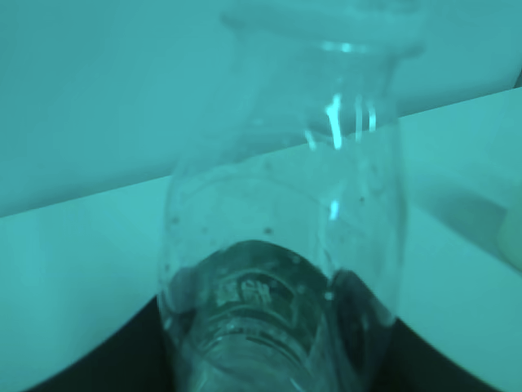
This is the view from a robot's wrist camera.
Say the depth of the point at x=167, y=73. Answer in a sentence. The point at x=167, y=73 sits about 275 mm away.
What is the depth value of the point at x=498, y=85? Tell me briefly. Looks like 681 mm.
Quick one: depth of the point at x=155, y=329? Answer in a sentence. I'd say 84 mm.
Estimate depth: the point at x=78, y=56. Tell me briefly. 233 mm or so.
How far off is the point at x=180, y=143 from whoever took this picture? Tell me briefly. About 315 mm from the camera.
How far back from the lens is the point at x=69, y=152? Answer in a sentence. I'd estimate 263 mm.
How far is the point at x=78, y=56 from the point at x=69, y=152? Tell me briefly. ~64 mm
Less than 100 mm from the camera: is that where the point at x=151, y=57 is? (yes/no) no
